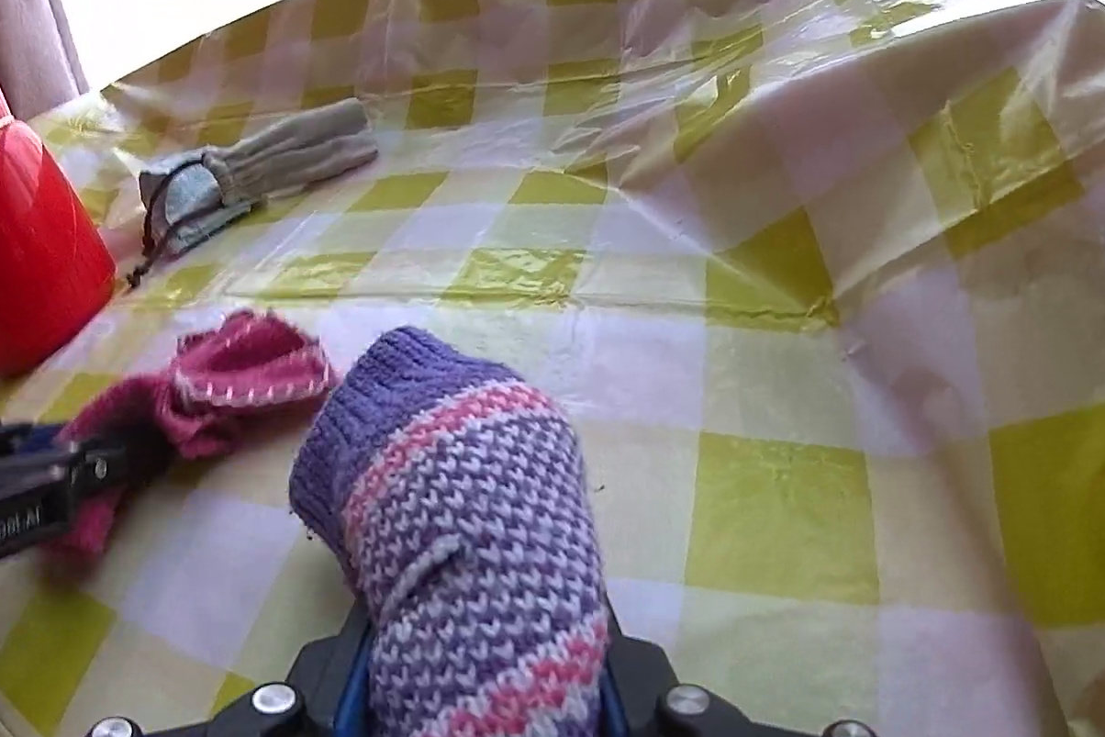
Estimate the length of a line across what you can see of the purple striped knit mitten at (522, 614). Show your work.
Actual size ≈ 4.2 cm
Endpoints: (371, 639), (608, 601)
Apparent size = √((608 − 371)² + (639 − 601)²) = 240 px
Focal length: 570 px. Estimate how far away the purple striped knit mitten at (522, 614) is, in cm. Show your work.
Depth = focal length × actual size ÷ apparent size = 570 × 4.2 ÷ 240 = 10.0 cm
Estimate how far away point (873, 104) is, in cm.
13.9
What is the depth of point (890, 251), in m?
0.15
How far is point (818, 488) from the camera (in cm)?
14.4
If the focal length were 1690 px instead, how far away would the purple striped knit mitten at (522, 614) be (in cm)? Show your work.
Depth = focal length × actual size ÷ apparent size = 1690 × 4.2 ÷ 240 = 29.6 cm
